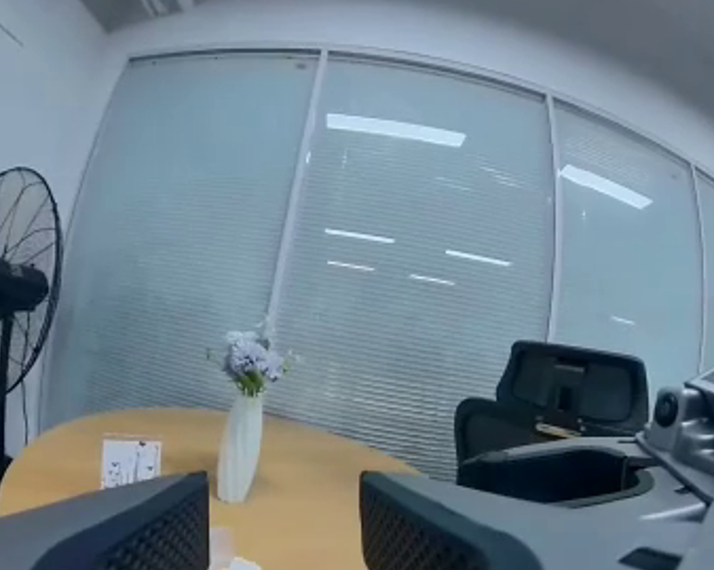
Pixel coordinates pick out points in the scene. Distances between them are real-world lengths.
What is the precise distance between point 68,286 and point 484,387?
1887 millimetres

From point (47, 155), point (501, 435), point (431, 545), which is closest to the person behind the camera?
point (431, 545)

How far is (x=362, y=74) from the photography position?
4.479 feet

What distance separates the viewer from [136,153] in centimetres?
125.0

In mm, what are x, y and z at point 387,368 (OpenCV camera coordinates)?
(117, 305, 1157)

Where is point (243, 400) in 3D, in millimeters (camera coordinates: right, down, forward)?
(-196, 205, 517)

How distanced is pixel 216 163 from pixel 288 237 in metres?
0.49

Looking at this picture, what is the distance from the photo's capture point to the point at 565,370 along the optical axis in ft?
1.98

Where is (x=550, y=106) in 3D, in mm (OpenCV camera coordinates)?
(960, -862, 1390)

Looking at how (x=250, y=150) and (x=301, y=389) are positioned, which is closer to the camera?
(x=301, y=389)

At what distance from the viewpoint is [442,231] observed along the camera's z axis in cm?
125.8

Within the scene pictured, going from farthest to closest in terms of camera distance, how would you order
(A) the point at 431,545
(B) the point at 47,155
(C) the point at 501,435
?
1. (B) the point at 47,155
2. (C) the point at 501,435
3. (A) the point at 431,545

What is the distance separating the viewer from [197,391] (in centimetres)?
110.3

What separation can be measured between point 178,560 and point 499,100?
178.9 centimetres

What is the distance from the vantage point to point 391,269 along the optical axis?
1221 millimetres

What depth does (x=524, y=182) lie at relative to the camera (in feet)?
4.33

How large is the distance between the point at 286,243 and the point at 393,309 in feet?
1.58

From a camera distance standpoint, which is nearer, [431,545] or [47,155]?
[431,545]

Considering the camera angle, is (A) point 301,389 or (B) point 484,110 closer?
(A) point 301,389

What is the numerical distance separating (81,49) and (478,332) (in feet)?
8.24

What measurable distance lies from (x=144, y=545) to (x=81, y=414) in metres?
1.63

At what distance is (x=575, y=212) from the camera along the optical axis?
1.31m

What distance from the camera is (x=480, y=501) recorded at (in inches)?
2.93
